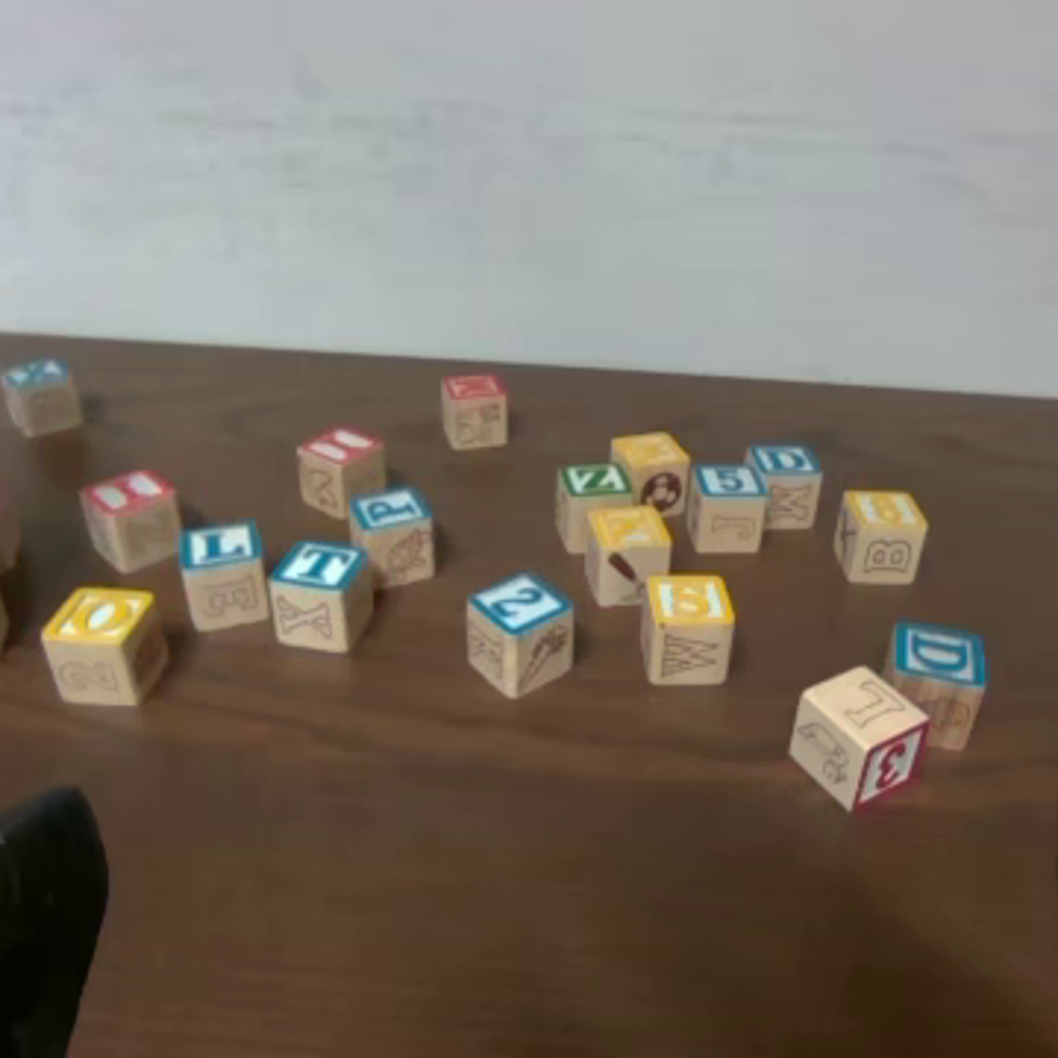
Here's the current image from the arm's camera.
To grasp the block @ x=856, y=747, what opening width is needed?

1.8 inches

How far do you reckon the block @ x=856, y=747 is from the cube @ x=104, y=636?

9.9 inches

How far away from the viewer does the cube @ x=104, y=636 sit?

12.8 inches

